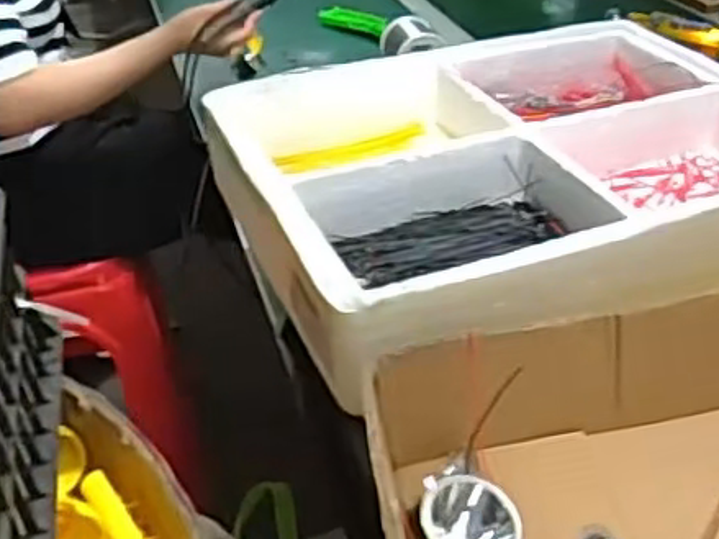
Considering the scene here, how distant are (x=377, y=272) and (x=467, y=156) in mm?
111

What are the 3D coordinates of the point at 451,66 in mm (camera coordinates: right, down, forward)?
(74, -164, 761)

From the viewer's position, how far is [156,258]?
63.36 inches

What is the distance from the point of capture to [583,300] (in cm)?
54.9

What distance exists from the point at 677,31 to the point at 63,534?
1129 millimetres

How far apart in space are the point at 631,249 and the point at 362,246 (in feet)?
0.59

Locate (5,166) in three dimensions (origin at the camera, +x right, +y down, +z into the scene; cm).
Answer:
(-50.3, -15.2, 145.9)

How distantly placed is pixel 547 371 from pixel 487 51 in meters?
0.37

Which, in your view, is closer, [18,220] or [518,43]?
[518,43]

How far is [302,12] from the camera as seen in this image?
62.47 inches

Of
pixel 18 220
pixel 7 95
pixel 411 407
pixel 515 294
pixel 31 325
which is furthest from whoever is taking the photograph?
pixel 18 220

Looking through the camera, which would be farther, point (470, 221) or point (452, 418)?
point (470, 221)

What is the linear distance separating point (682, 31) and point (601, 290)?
0.99 metres

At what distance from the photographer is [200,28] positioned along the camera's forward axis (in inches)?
49.09

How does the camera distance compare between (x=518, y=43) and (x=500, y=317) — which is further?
(x=518, y=43)

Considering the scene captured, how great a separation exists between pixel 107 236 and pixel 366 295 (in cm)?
108.9

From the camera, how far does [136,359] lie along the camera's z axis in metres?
1.51

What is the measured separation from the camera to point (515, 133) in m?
0.65

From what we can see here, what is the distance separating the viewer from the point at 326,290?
50.6 centimetres

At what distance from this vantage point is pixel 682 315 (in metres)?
0.47

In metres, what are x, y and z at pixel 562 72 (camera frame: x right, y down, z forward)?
(0.176, -0.170, 0.806)

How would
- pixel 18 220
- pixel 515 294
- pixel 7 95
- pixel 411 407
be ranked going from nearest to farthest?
1. pixel 411 407
2. pixel 515 294
3. pixel 7 95
4. pixel 18 220

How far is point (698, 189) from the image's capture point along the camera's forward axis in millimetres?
666
